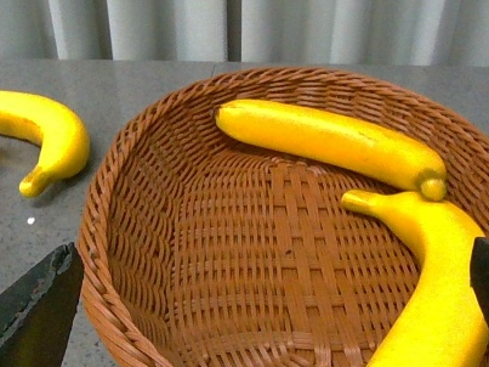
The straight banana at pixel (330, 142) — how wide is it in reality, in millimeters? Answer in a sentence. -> To fit around the straight banana at pixel (330, 142), the fingers should spread 39 mm.
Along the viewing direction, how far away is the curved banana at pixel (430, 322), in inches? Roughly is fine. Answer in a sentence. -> Measured from the camera, the curved banana at pixel (430, 322) is 8 in away.
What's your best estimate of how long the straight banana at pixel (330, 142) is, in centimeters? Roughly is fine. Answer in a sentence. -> The real-world length of the straight banana at pixel (330, 142) comes to approximately 18 cm.
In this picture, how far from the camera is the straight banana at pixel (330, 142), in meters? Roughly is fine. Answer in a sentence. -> Measured from the camera, the straight banana at pixel (330, 142) is 0.37 m away.
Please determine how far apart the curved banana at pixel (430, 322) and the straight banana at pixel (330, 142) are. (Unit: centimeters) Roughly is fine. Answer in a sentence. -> The vector from the curved banana at pixel (430, 322) to the straight banana at pixel (330, 142) has a length of 17 cm.
